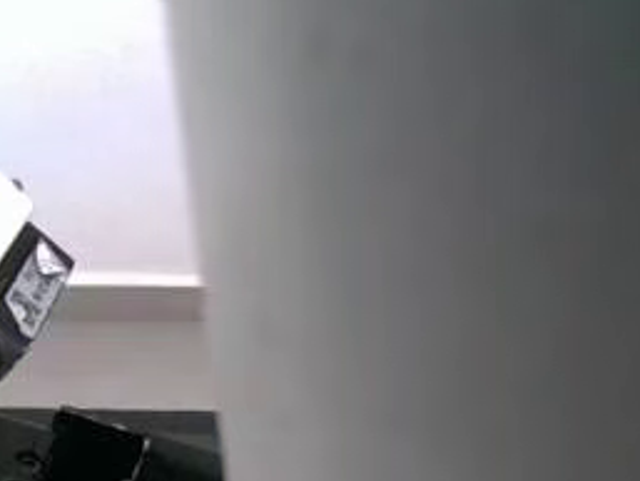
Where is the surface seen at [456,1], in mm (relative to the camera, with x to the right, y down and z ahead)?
(5, -9, 40)

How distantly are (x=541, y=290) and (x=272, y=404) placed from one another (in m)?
0.017

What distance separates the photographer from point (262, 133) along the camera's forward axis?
0.047 metres

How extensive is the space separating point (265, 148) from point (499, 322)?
0.044 feet

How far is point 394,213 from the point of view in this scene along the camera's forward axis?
0.143 ft

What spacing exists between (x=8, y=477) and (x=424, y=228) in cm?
21.8

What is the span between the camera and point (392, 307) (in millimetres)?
45

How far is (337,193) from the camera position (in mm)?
45

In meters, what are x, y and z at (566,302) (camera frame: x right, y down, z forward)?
(0.010, 0.003, 0.041)

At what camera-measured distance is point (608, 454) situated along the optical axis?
0.140 feet

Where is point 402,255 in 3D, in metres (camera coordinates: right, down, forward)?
(0.004, 0.001, 0.044)

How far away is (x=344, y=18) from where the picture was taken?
0.042 meters

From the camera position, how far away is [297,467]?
52mm

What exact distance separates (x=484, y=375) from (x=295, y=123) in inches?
0.54

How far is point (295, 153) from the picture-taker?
46 millimetres

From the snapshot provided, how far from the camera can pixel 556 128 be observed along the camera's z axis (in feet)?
0.129
